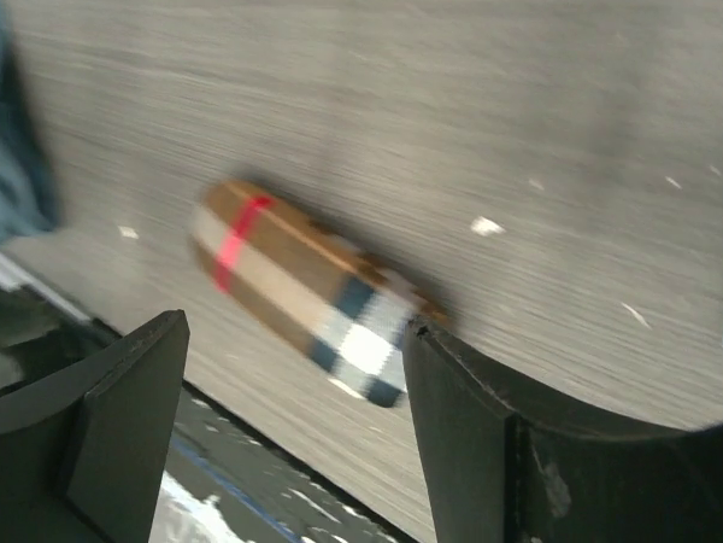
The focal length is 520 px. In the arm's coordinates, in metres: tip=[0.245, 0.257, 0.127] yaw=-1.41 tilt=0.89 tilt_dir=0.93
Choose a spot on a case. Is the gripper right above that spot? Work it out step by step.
Case: at (309, 285)
Going straight down, the gripper lands at: (456, 246)
Gap right in the picture ≈ -0.056 m
Gap up in the picture ≈ -0.021 m
Picture right, in the arm's axes = (cos(yaw), sin(yaw)) = (cos(-1.41), sin(-1.41)) = (0.160, -0.987)
Picture up, in the arm's axes = (-sin(yaw), cos(yaw)) = (0.987, 0.160)
Move = gap right * picture right + gap up * picture up = -0.056 * (0.160, -0.987) + (-0.021) * (0.987, 0.160) = (-0.030, 0.052) m
Target = tip + move = (0.245, 0.257) + (-0.030, 0.052) = (0.215, 0.309) m
Distance to move = sqrt((-0.030)^2 + 0.052^2) = 0.060 m
Lined up (within 0.02 m)? 0.060 >= 0.02, so no
